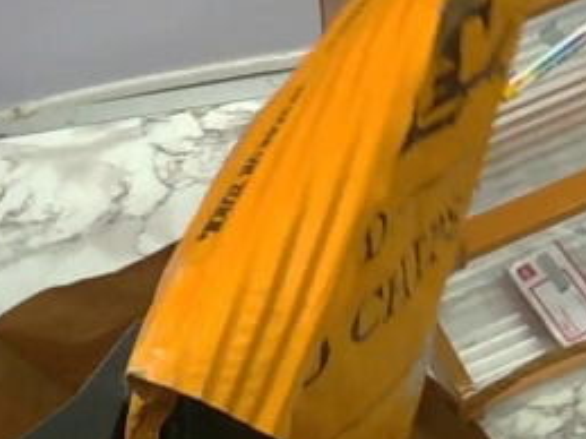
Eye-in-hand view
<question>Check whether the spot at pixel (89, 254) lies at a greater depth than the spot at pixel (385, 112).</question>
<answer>Yes.</answer>
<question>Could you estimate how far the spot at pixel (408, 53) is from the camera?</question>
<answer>9.7 centimetres.</answer>
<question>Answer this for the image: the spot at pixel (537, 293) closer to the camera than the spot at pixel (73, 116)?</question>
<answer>Yes.</answer>
